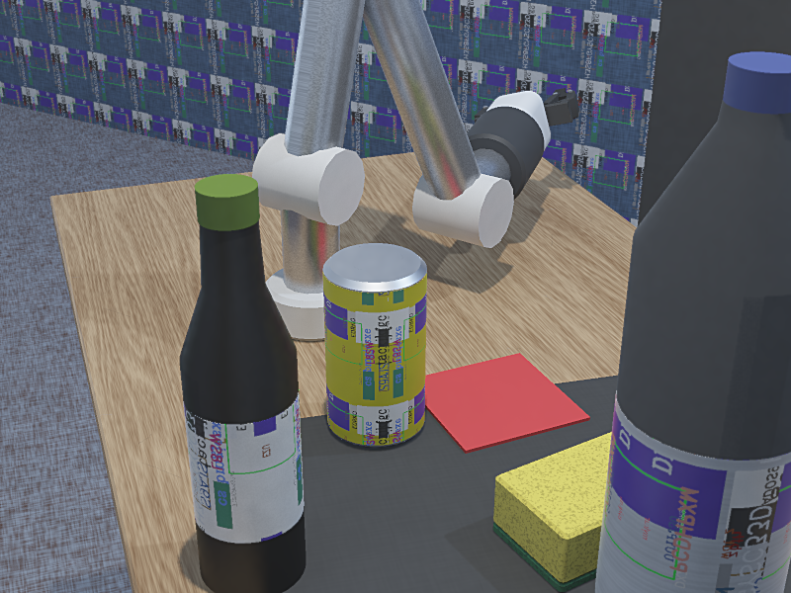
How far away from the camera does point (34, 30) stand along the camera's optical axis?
13.822 feet

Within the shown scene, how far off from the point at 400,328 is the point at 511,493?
0.13 metres

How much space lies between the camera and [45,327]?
111.93 inches

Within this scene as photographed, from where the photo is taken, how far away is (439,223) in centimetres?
91.9

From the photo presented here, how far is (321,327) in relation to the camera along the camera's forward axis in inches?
34.21

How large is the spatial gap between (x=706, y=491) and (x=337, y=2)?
467mm

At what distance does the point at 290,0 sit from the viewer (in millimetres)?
3558

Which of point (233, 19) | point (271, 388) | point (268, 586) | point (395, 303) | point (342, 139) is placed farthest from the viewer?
point (233, 19)

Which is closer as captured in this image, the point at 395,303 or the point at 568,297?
the point at 395,303

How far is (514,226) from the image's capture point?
107.3 cm

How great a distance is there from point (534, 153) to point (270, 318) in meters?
0.50

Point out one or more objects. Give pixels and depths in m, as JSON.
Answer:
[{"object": "can", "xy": [375, 343], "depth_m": 0.705}]

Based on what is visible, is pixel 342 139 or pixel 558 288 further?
pixel 558 288

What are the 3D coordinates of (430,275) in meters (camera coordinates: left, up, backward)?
(-0.030, 0.018, -0.981)

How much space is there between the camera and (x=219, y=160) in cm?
390.3

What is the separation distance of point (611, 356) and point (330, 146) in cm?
26.3

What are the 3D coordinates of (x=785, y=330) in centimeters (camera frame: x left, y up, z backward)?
(-15.3, -1.3, -44.3)

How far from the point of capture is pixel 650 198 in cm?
137.9
